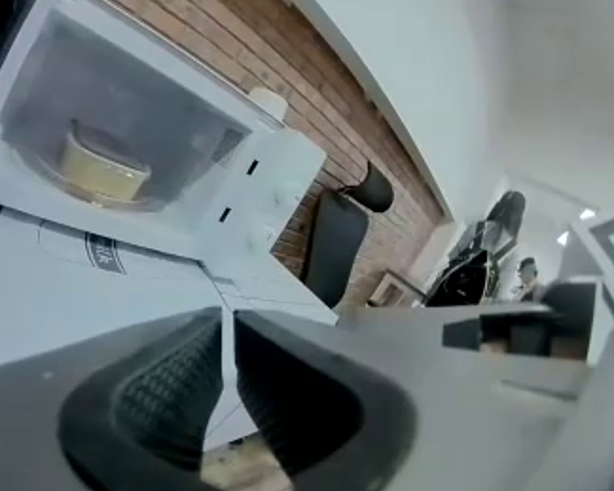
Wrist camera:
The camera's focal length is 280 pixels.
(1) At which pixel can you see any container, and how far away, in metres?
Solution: <107, 167>, 0.266 m
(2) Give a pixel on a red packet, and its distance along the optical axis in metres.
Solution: I don't see the red packet anywhere in the frame.
